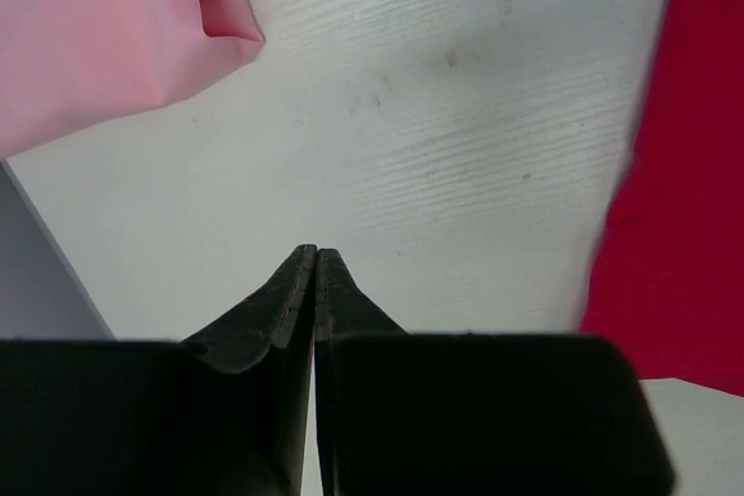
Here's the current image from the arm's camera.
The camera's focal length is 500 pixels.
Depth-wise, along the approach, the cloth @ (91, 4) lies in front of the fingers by 12.6 centimeters.
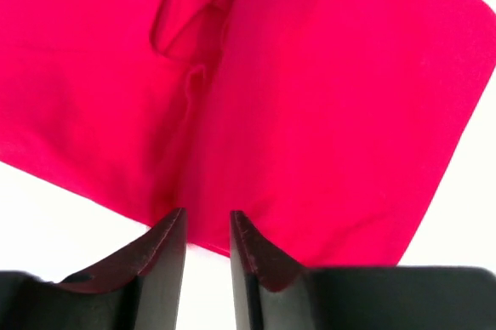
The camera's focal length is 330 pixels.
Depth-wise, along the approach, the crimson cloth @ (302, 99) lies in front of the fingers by 10.2 centimeters.
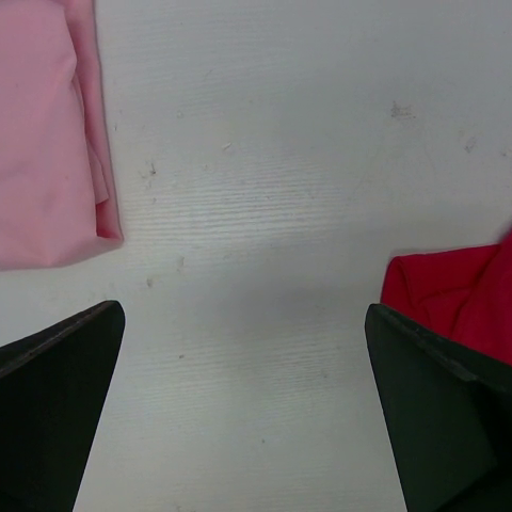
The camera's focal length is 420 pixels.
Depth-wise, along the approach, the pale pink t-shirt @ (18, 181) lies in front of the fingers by 15.2 centimeters.
